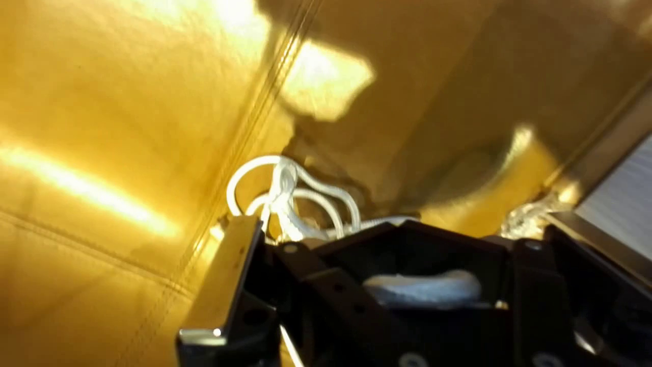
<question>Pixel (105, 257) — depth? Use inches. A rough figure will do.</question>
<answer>13 in</answer>
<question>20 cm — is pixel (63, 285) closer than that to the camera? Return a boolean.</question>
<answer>False</answer>
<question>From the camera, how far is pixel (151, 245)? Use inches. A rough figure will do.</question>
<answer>13 in</answer>
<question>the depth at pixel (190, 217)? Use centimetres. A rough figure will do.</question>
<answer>32 cm</answer>
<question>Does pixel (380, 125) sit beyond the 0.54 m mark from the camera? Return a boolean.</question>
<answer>False</answer>
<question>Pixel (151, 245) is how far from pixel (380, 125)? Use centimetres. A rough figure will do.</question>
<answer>22 cm</answer>
